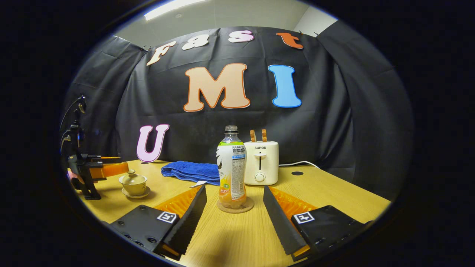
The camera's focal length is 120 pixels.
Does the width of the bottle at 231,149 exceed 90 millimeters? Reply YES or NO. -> NO.
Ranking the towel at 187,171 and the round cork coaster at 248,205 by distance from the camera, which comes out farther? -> towel
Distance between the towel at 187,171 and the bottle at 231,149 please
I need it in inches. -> 14.5
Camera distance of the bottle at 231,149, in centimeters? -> 22.8
